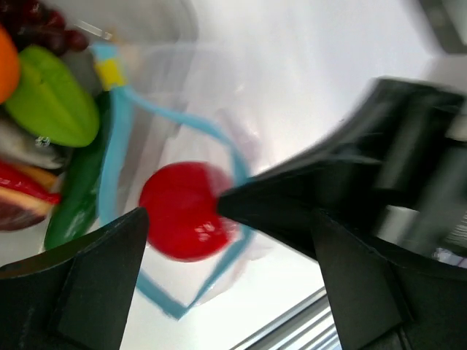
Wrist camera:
<question>What displacement of the red toy tomato at (187,230), in camera-frame left/right, up/down and forward/back, would make it coincide with the red chili at (13,179)?
a. 15.0cm to the left, 3.2cm down, 4.9cm forward b. 15.0cm to the right, 3.2cm down, 4.9cm forward c. 15.0cm to the right, 3.2cm up, 4.9cm forward d. 15.0cm to the left, 3.2cm up, 4.9cm forward</question>
<answer>d</answer>
<question>From the fish, is the red toy tomato at (187,230) down or up in the frame?
a. down b. up</question>
<answer>a</answer>
<question>Is the fish on the right-hand or left-hand side of the red toy tomato at (187,230) in this picture?
a. left b. right</question>
<answer>a</answer>
